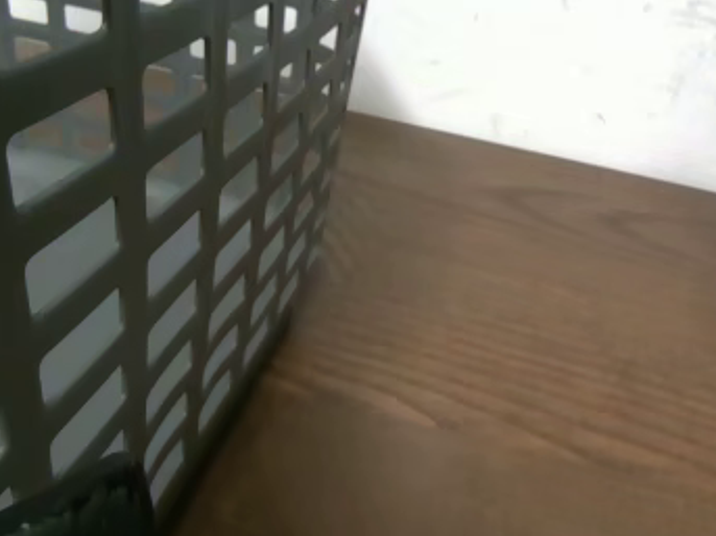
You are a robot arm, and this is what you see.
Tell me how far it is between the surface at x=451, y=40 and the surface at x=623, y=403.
around 36.0 cm
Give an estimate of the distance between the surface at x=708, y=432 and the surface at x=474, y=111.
around 36.5 cm
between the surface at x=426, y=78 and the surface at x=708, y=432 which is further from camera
the surface at x=426, y=78
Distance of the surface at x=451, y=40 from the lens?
around 57.7 cm
